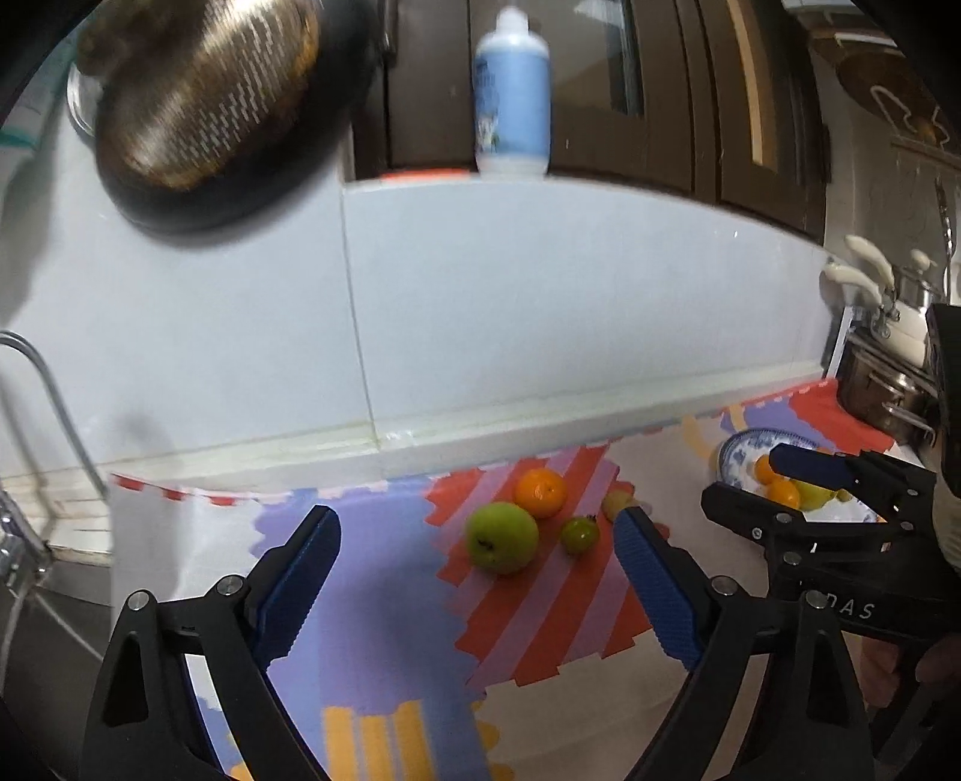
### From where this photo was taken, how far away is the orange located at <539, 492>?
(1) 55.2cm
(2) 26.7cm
(2) 26.7cm

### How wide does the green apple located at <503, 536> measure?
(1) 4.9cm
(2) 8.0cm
(1) 4.9cm

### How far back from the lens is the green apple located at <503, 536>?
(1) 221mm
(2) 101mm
(1) 221mm

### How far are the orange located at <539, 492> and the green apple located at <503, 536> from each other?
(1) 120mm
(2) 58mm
(2) 58mm

